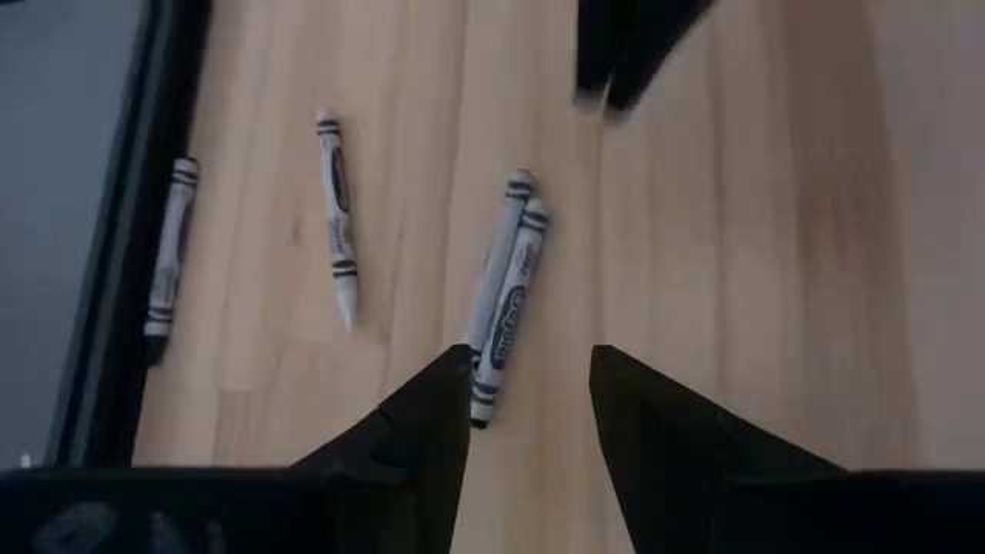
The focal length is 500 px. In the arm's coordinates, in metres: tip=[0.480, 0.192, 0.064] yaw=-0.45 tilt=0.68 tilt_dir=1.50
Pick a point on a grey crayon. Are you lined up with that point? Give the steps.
Grey crayon: pixel (186, 166)
Going straight down, the gripper lands at: (579, 386)
Error right in the image ≈ -0.162 m
Error up in the image ≈ 0.095 m
Image right, in the arm's axes = (cos(yaw), sin(yaw)) = (cos(-0.45), sin(-0.45)) = (0.900, -0.435)
Image up, in the arm's axes = (-sin(yaw), cos(yaw)) = (0.435, 0.900)
Move = error right × image right + error up × image up = -0.162 × (0.900, -0.435) + 0.095 × (0.435, 0.900) = (-0.104, 0.156) m
New position = tip + move = (0.480, 0.192) + (-0.104, 0.156) = (0.376, 0.348) m
Distance to move = √((-0.104)² + 0.156²) = 0.187 m
Lined up (within 0.02 m)? 0.187 ≥ 0.02, so no
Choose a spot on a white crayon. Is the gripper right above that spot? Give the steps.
White crayon: pixel (487, 379)
Going straight down, the gripper lands at: (579, 386)
Error right in the image ≈ -0.029 m
Error up in the image ≈ 0.003 m
Image right, in the arm's axes = (cos(yaw), sin(yaw)) = (cos(-0.45), sin(-0.45)) = (0.900, -0.435)
Image up, in the arm's axes = (-sin(yaw), cos(yaw)) = (0.435, 0.900)
Move = error right × image right + error up × image up = -0.029 × (0.900, -0.435) + 0.003 × (0.435, 0.900) = (-0.025, 0.015) m
New position = tip + move = (0.480, 0.192) + (-0.025, 0.015) = (0.455, 0.207) m
Distance to move = √((-0.025)² + 0.015²) = 0.029 m
Lined up (within 0.02 m)? 0.029 ≥ 0.02, so no
